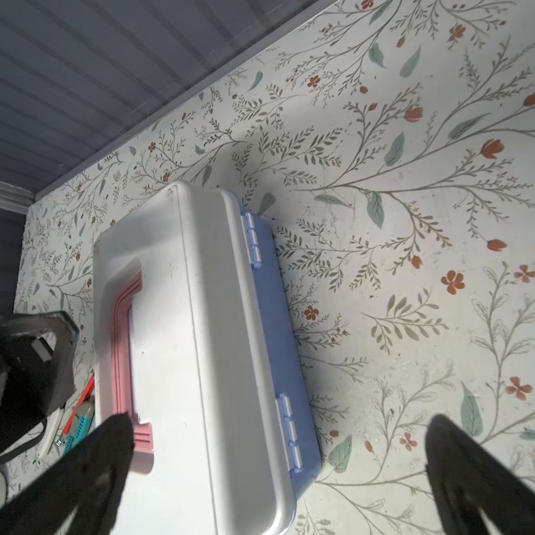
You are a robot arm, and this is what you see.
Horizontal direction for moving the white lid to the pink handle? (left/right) left
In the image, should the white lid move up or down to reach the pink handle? up
